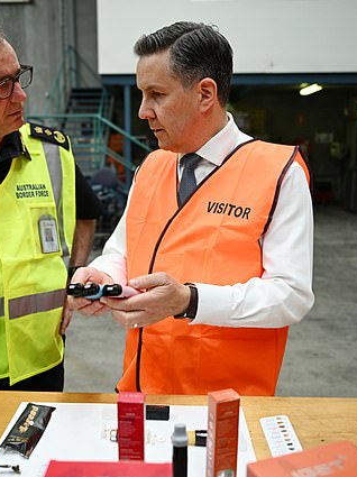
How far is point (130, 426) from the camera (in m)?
0.96
